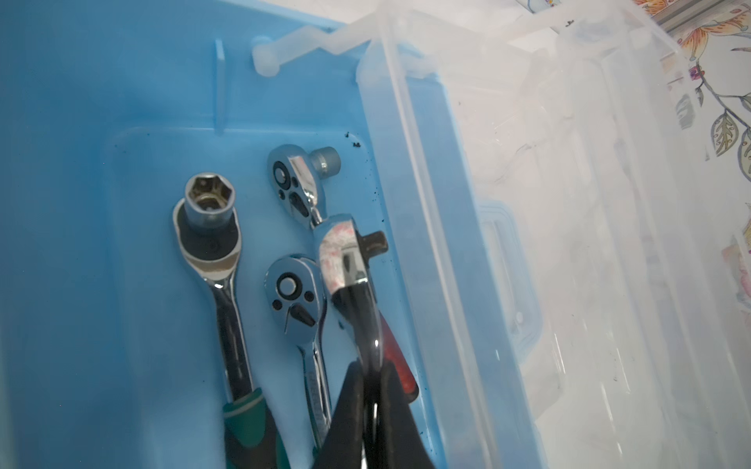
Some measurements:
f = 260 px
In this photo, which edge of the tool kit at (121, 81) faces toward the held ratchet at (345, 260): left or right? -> Right
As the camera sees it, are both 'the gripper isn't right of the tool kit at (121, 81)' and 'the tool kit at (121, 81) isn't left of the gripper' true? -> No
